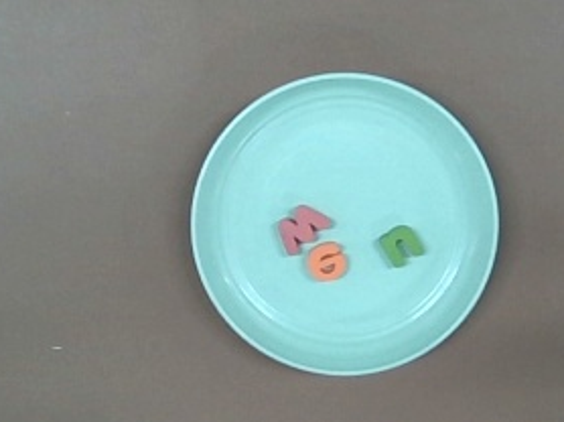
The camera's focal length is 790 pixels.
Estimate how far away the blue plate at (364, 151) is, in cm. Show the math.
Actual size ≈ 19.8 cm
Edge pixels: (191, 224), (498, 224)
Size in pixels = 498 - 191 = 307 px
Distance from the camera = focal length · actual size / size in pixels = 790 · 19.8 / 307 = 51.0 cm
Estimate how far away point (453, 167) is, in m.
0.512
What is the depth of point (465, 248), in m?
0.523
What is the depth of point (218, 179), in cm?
51.0
